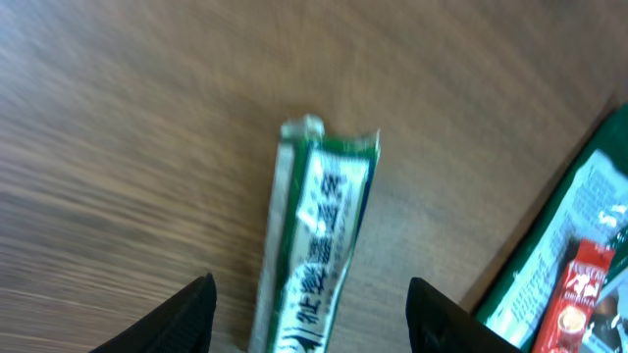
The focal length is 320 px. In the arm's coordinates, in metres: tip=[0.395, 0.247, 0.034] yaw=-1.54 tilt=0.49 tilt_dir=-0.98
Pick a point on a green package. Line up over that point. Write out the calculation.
Green package: pixel (326, 165)
Spot straight below the gripper: (294, 274)
Gap right in the image ≈ 0.009 m
Gap up in the image ≈ 0.037 m
Image right, in the arm's axes = (cos(yaw), sin(yaw)) = (cos(-1.54), sin(-1.54)) = (0.031, -1.000)
Image up, in the arm's axes = (-sin(yaw), cos(yaw)) = (1.000, 0.031)
Move = gap right × image right + gap up × image up = 0.009 × (0.031, -1.000) + 0.037 × (1.000, 0.031) = (0.037, -0.008) m
Goal = tip + move = (0.395, 0.247) + (0.037, -0.008) = (0.432, 0.239) m
Length of the move = √(0.037² + (-0.008)²) = 0.038 m
Lined up before the move (within 0.02 m)? 0.038 ≥ 0.02, so no
